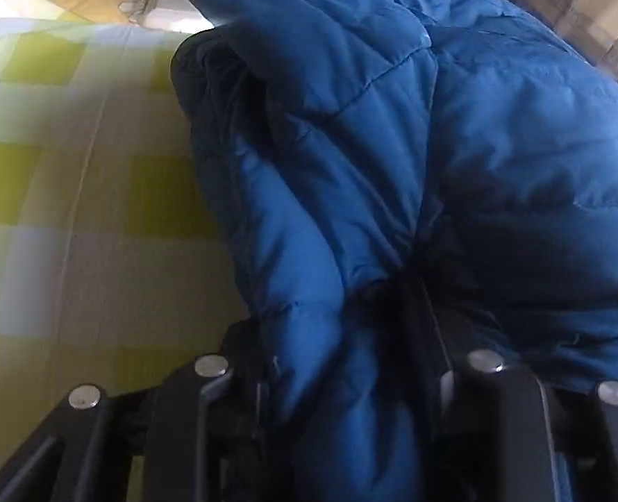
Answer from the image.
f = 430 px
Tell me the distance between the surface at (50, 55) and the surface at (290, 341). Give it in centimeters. 27.8 centimeters.
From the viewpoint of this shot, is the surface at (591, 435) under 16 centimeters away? Yes.
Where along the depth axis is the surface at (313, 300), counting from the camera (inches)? 3.9 inches.
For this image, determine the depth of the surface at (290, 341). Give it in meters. 0.092 meters.
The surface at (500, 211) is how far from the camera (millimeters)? 104 millimeters.
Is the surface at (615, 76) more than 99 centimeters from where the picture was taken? No.
